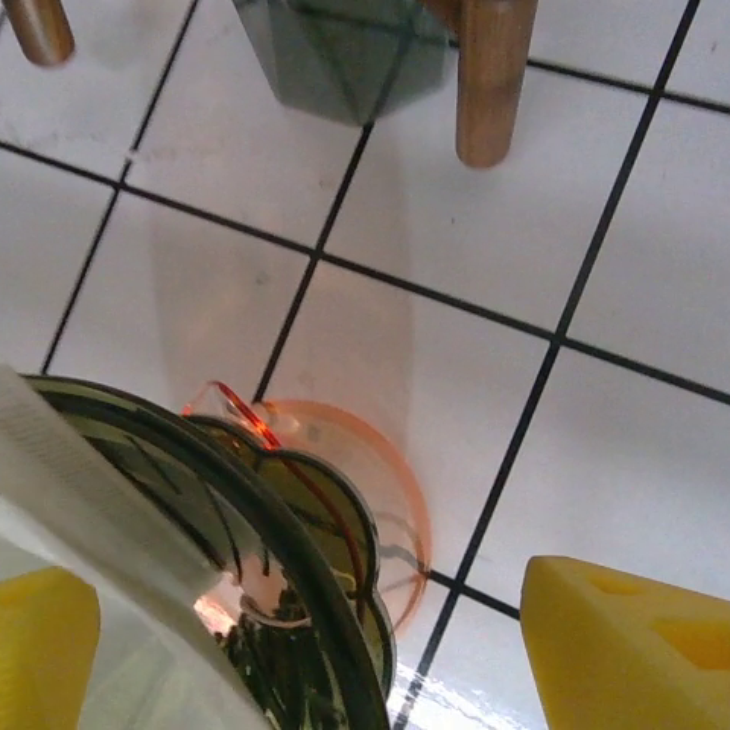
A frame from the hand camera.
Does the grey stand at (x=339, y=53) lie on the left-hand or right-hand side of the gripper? From what I can see, right.
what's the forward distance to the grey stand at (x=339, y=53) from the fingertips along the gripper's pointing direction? About 16.9 centimetres along the axis.
